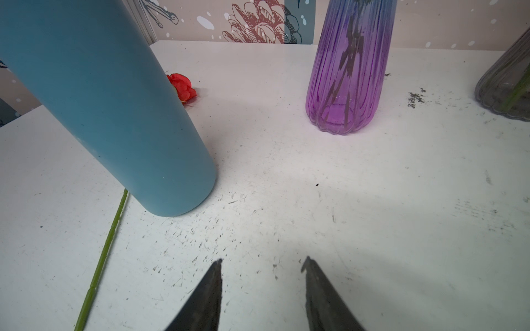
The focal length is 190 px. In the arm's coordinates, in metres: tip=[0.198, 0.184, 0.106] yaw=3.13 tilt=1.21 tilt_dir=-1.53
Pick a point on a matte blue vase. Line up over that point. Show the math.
Matte blue vase: at (74, 48)
Spot straight below the gripper: (277, 301)
Gap right in the picture ≈ -0.099 m
Gap up in the picture ≈ 0.093 m
Picture right, in the arm's axes = (cos(yaw), sin(yaw)) = (cos(3.13), sin(3.13)) = (-1.000, 0.012)
Picture up, in the arm's axes = (-sin(yaw), cos(yaw)) = (-0.012, -1.000)
Move = gap right × picture right + gap up × picture up = -0.099 × (-1.000, 0.012) + 0.093 × (-0.012, -1.000) = (0.098, -0.094) m
Target = tip + move = (0.198, 0.184) + (0.098, -0.094) = (0.296, 0.090) m
Distance to move = √(0.098² + (-0.094)²) = 0.136 m
Already lined up (within 0.02 m)? 0.136 ≥ 0.02, so no
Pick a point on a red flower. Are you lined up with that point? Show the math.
Red flower: at (179, 80)
Spot straight below the gripper: (277, 301)
Gap right in the picture ≈ -0.172 m
Gap up in the picture ≈ 0.338 m
Picture right, in the arm's axes = (cos(yaw), sin(yaw)) = (cos(3.13), sin(3.13)) = (-1.000, 0.012)
Picture up, in the arm's axes = (-sin(yaw), cos(yaw)) = (-0.012, -1.000)
Move = gap right × picture right + gap up × picture up = -0.172 × (-1.000, 0.012) + 0.338 × (-0.012, -1.000) = (0.168, -0.340) m
Target = tip + move = (0.198, 0.184) + (0.168, -0.340) = (0.366, -0.156) m
Distance to move = √(0.168² + (-0.340)²) = 0.379 m
Lined up (within 0.02 m)? 0.379 ≥ 0.02, so no
